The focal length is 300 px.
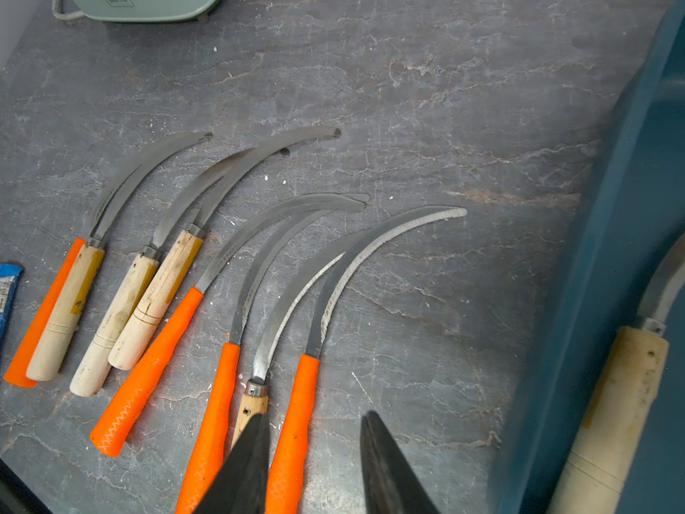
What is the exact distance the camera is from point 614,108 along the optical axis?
0.800 ft

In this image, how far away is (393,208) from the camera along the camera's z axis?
0.258 meters

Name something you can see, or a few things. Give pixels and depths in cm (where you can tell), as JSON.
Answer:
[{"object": "table", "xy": [404, 107], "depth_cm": 27.8}, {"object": "wood-handled sickle", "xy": [618, 408], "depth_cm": 17.7}, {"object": "storage box", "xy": [580, 325]}, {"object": "orange-handled sickle", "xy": [293, 400], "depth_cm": 22.5}]

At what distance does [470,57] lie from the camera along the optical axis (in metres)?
0.277

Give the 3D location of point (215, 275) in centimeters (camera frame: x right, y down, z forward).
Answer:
(-11.9, 1.6, 26.8)

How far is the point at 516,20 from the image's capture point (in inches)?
10.95

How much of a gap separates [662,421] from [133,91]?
1.790 feet

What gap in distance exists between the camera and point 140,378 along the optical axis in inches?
9.56

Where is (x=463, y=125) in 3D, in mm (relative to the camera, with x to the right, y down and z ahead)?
(101, -104, 264)

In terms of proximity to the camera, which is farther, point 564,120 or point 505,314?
point 564,120

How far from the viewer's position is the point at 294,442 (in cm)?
21.6

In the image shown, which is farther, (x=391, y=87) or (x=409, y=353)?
(x=391, y=87)

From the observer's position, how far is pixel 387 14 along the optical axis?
0.304 meters

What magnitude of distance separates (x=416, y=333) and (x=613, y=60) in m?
0.252

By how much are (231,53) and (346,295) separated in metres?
0.289

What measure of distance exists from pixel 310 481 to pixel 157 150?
336 millimetres

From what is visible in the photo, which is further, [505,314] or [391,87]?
[391,87]

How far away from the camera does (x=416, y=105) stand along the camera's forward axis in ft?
0.906
